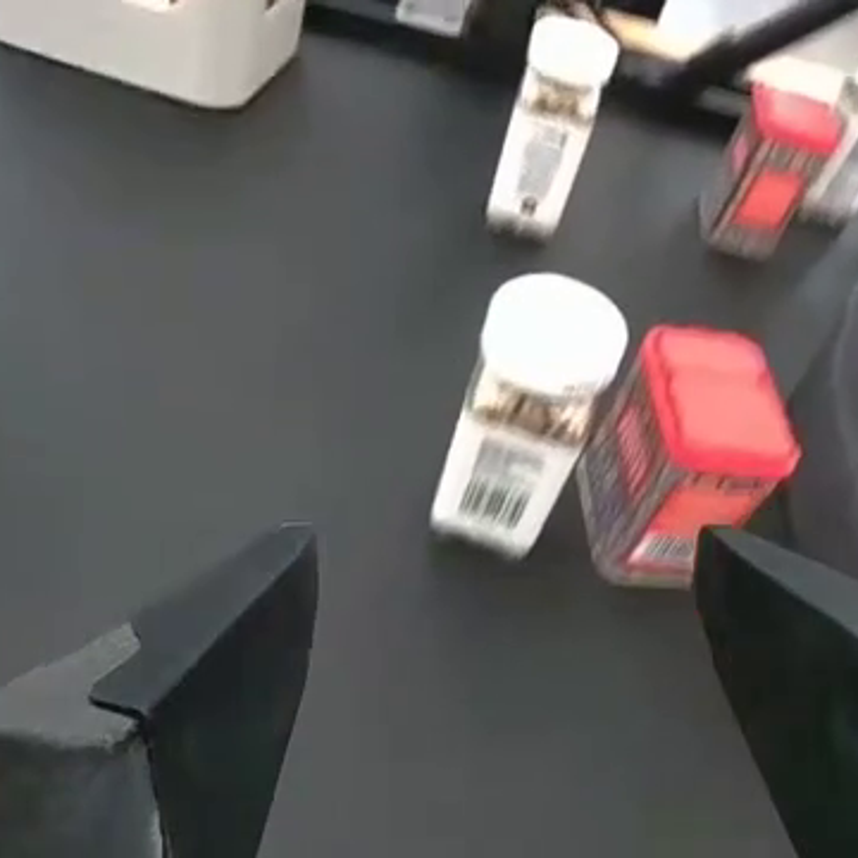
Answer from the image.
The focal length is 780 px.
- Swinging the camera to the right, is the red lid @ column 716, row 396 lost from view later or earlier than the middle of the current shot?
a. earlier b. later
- b
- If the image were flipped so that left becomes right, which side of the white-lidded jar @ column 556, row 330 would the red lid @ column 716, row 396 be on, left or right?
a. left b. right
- a
